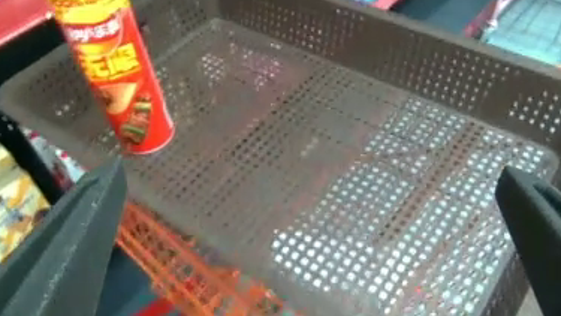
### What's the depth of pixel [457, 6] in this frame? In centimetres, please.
159.4

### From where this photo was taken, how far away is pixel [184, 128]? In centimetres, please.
57.4

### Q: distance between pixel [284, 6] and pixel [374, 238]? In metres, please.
0.326

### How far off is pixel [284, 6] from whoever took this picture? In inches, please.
24.9

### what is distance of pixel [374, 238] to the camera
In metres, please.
0.470

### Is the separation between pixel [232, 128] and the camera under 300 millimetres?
no

